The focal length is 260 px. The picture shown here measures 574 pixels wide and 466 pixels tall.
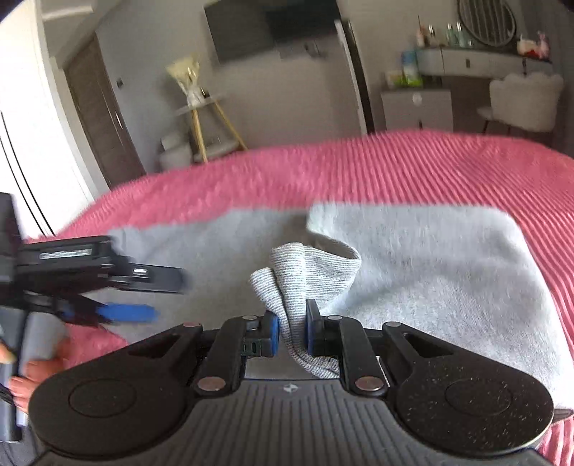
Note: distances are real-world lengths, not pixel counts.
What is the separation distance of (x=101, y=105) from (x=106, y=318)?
345.4 centimetres

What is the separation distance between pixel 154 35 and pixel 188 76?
2.727ft

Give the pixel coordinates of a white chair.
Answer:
(520, 104)

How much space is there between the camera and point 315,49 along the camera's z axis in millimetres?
1560

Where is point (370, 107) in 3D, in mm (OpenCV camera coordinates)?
(503, -855, 1499)

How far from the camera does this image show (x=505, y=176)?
0.355 m

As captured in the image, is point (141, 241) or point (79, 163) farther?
point (79, 163)

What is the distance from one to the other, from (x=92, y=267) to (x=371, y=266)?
0.753 feet

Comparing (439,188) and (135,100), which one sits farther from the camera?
(135,100)

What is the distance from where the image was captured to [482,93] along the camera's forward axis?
1015mm

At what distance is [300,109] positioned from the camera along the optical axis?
189.8 centimetres

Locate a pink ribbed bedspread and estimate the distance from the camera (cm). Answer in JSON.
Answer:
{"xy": [394, 168], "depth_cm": 46.8}

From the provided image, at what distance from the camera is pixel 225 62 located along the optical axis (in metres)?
1.794

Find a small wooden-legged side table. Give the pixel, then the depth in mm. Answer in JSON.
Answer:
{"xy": [198, 131], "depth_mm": 2007}

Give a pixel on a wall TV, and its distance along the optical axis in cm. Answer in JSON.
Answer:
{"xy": [272, 28], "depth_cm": 151.7}

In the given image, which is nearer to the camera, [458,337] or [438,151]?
[458,337]

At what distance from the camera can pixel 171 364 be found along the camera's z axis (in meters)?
0.063

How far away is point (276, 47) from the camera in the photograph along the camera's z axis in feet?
5.365

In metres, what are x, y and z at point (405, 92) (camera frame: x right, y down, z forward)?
(0.615, -0.815, 1.199)

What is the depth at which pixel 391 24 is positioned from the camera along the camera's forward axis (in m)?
1.226

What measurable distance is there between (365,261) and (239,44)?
2.150 m
